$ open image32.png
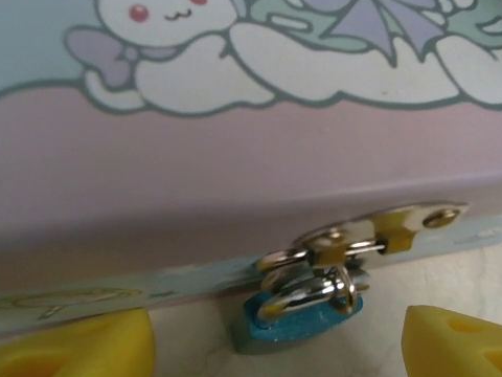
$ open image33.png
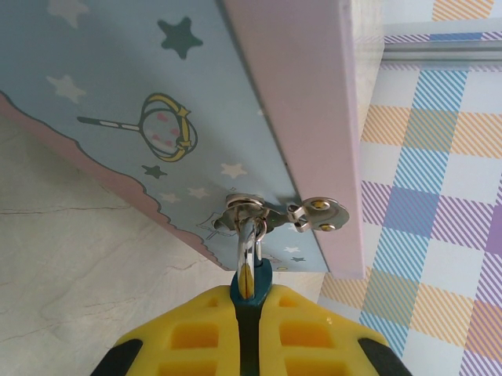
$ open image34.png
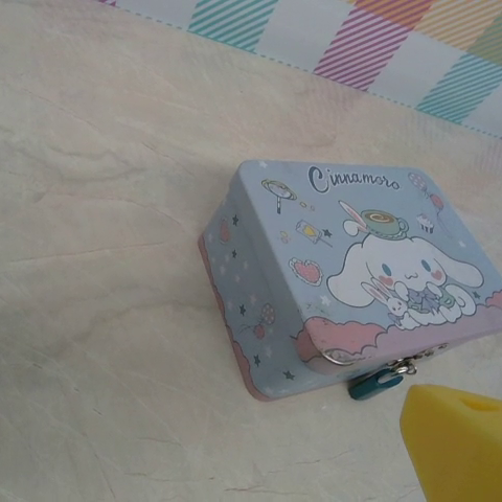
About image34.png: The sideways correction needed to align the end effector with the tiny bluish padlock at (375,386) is 113 millimeters right.
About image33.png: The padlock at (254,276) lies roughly 16 millimeters from the fingertips.
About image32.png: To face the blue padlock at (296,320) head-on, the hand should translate 4 millimeters right and 9 millimeters up.
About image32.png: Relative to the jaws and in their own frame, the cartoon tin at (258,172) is 3 millimeters left, 50 millimeters up and 22 millimeters back.
